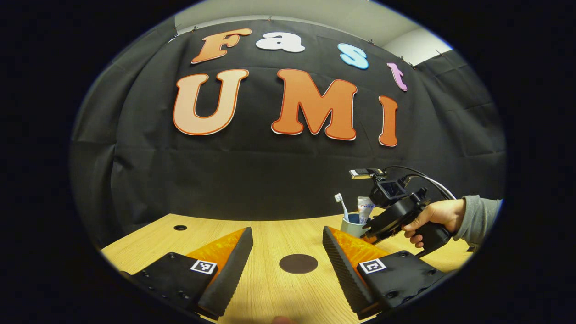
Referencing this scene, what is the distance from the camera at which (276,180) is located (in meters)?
0.575

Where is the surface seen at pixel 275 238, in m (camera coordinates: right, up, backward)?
(-0.046, -0.332, -0.488)

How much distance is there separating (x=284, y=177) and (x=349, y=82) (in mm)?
616

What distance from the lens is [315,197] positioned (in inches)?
24.93

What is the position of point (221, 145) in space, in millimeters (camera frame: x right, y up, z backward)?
(-247, 70, -504)

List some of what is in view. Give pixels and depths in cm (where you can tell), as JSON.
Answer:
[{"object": "coaster", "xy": [298, 263], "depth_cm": 34.6}, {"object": "tube", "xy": [365, 208]}, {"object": "toothbrush", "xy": [345, 213]}]

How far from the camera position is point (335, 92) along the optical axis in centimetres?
57.6

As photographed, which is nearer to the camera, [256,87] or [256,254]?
[256,254]

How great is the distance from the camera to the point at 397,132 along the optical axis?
0.702m

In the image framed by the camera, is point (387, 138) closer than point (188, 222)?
No

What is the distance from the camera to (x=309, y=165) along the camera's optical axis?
59.7 centimetres

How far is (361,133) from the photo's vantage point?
2.081 ft

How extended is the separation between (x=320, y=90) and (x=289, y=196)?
1.767ft

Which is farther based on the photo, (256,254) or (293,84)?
(293,84)

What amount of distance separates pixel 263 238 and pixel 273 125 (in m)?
0.492

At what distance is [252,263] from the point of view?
33.6cm

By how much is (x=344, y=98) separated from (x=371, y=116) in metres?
0.185

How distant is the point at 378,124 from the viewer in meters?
0.655
